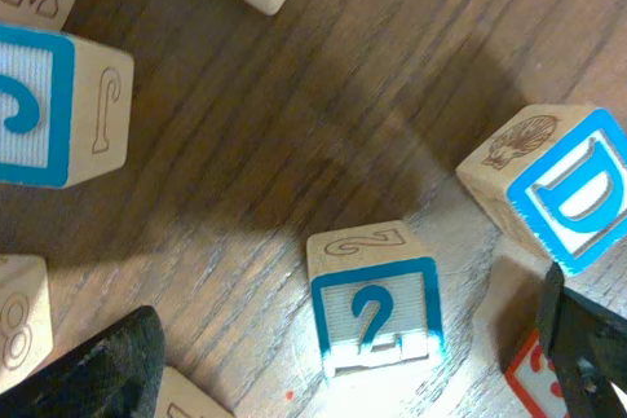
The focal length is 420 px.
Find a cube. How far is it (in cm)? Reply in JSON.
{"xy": [371, 267], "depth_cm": 9.7}
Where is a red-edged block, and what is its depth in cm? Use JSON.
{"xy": [544, 386], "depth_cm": 8.7}
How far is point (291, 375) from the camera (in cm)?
13.3
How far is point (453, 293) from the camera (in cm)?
13.4
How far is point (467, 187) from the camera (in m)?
0.13
